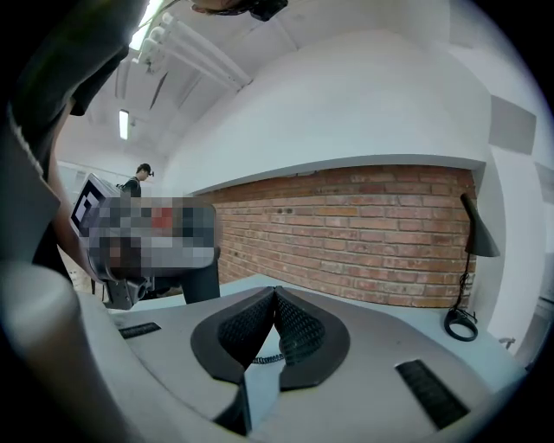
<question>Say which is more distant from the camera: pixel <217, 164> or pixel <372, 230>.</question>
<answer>pixel <217, 164></answer>
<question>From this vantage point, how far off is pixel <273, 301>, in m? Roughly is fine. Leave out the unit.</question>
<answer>0.10</answer>
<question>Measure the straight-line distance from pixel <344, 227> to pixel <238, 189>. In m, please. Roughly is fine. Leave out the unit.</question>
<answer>0.91</answer>
